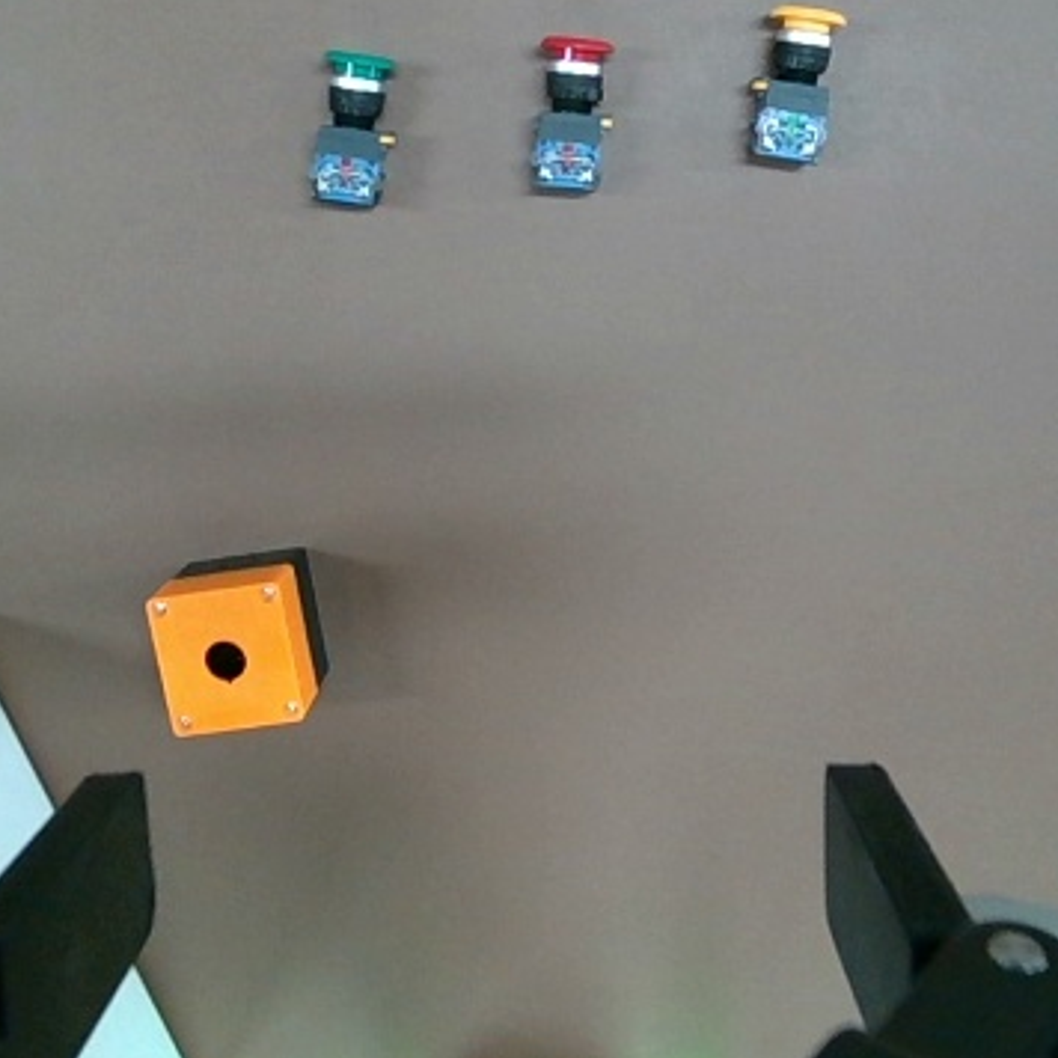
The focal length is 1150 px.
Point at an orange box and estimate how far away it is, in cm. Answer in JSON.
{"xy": [236, 619], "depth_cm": 60.1}
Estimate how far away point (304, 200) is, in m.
0.629
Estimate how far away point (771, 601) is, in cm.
66.0
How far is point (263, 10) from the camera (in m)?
0.613
